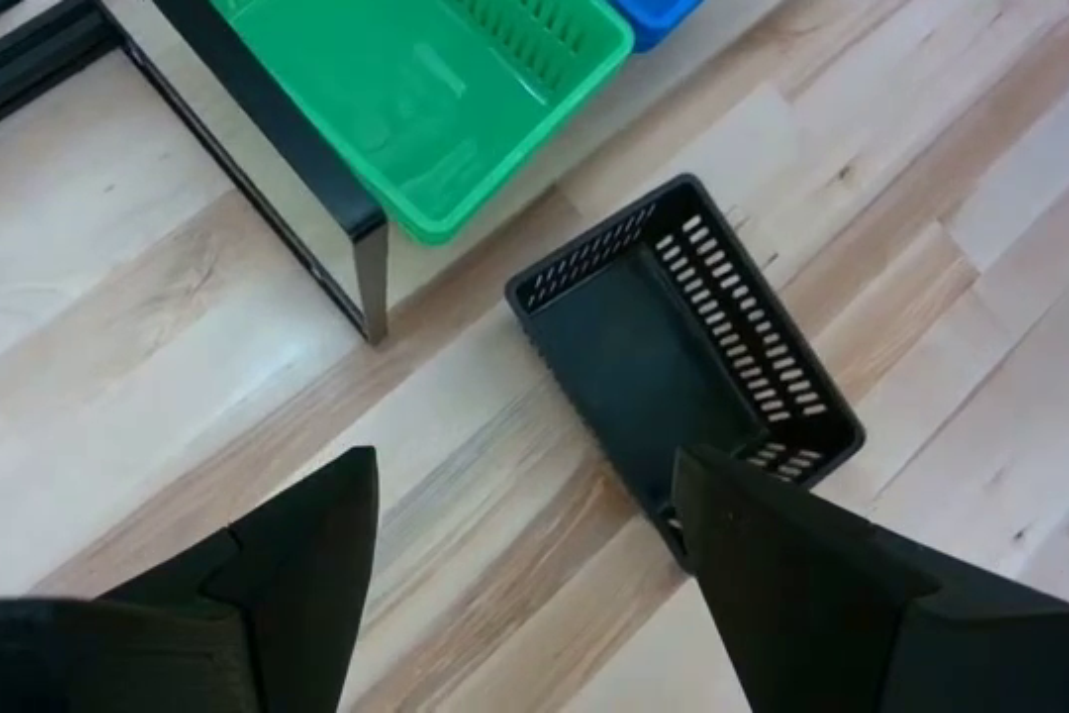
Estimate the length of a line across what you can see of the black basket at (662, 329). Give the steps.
Actual span: about 11.0 cm
Opposite edges: (592, 427), (781, 303)
Apparent span = sqrt((781 - 592)^2 + (427 - 303)^2) = 226 px
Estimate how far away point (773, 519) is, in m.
0.08
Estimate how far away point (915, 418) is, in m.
0.37
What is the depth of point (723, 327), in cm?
34.5
